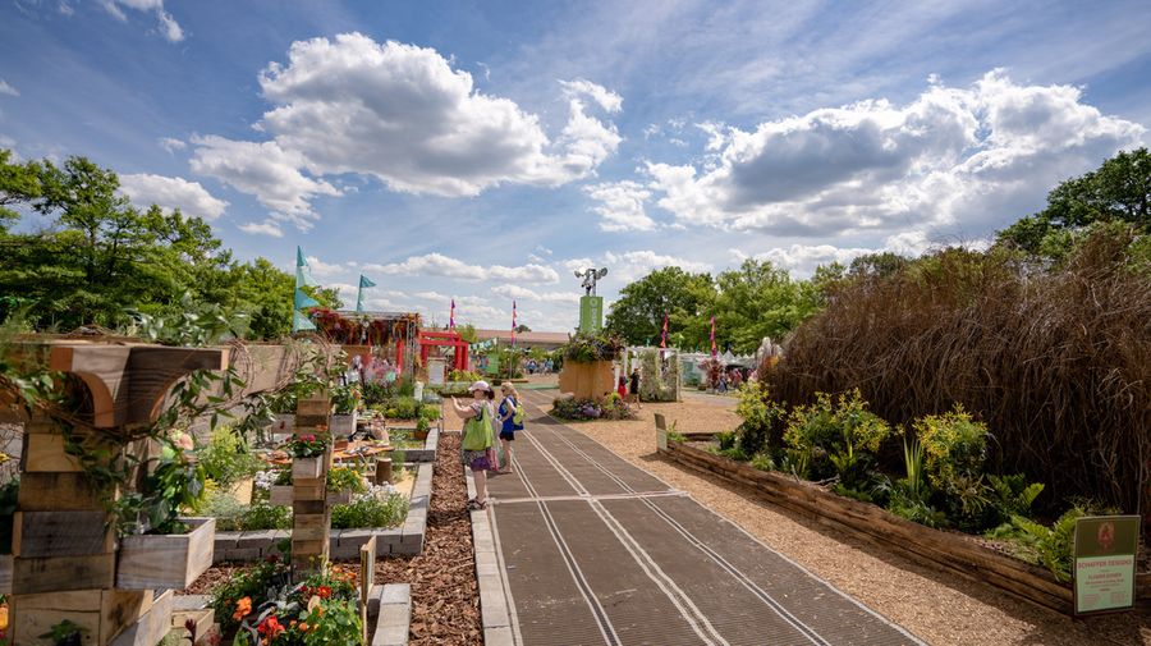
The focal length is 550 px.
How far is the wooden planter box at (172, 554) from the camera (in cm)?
201.2
